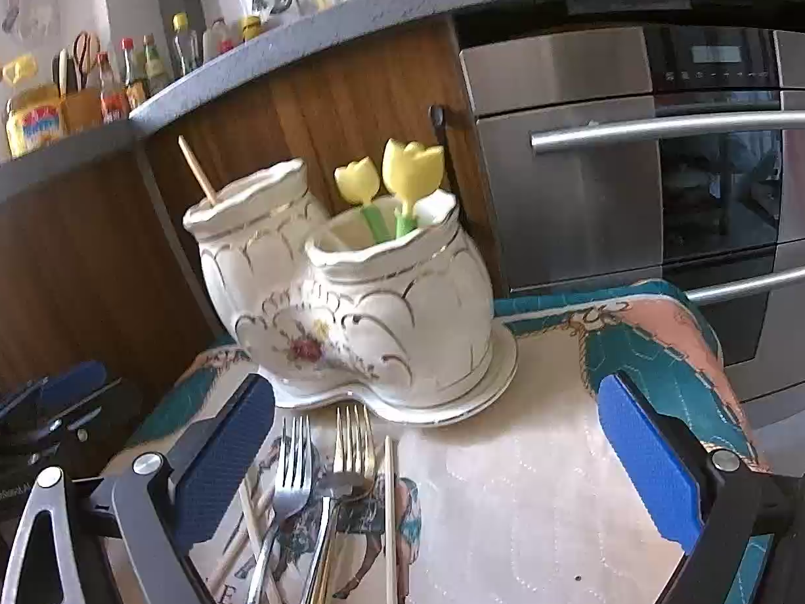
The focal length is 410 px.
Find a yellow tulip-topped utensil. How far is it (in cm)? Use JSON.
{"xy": [413, 169], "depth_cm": 15.5}
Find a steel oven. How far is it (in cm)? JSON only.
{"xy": [698, 157], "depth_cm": 37.7}
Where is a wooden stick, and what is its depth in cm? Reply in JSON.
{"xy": [191, 160], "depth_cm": 23.1}
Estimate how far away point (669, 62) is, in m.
0.34
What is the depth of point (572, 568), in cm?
12.3
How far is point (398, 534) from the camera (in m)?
0.16
